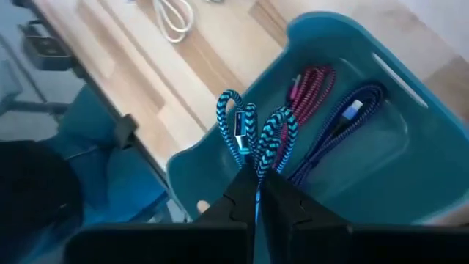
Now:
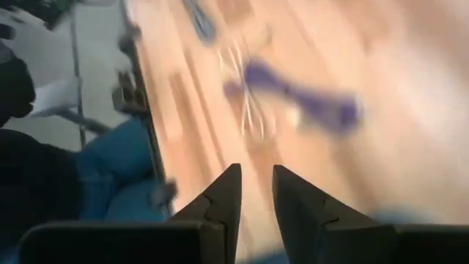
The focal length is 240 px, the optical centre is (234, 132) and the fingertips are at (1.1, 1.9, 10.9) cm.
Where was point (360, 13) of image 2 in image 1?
out of view
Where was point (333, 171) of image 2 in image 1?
[257, 28]
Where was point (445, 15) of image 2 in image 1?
out of view
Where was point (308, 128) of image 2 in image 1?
out of view
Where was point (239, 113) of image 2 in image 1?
[153, 13]
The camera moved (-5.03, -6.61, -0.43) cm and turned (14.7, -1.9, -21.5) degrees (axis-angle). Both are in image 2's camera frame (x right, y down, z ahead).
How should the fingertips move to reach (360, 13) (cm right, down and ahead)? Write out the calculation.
Match in image 1: out of view, so can't triangulate
Depth by eye ~ 27.2 cm
Right of the camera ~ 14.5 cm
Down from the camera ~ -13.6 cm
From the fingertips = (right, down, depth) - fingertips = (14.5, -13.6, 27.2) - (1.1, 1.9, 10.9) = (13.4, -15.5, 16.3) cm
Is that point where the fingertips would close? no
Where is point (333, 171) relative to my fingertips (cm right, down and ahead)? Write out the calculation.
Match in image 1: (257, 28)
Lens distortion: small
With the camera's turn undone = (257, 28) rotated by (-14.7, 1.9, 21.5) degrees = (286, 109)
Parallax in y = 109 - 171 = -62 px
Pixels from centre = 109 - 132 = -23 px
Depth = (focal length * move down - pixels from centre * move ahead) / parallax = (240 * (-6.61) - (-23) * (-0.43)) / (-62) = (-1586.4 - 9.89) / (-62) = -1596.29 / (-62) = 25.7 cm
Right of the camera = (x - centre x) * depth / focal length = (333 - 234) * 25.7 / 240 = 10.6 cm
Down from the camera = (y - centre y) * depth / focal length = (171 - 132) * 25.7 / 240 = 4.2 cm
From the fingertips = (right, down, depth) - fingertips = (10.6, 4.2, 25.7) - (1.1, 1.9, 10.9) = (9.5, 2.3, 14.8) cm
Is that point where the fingertips would close? no
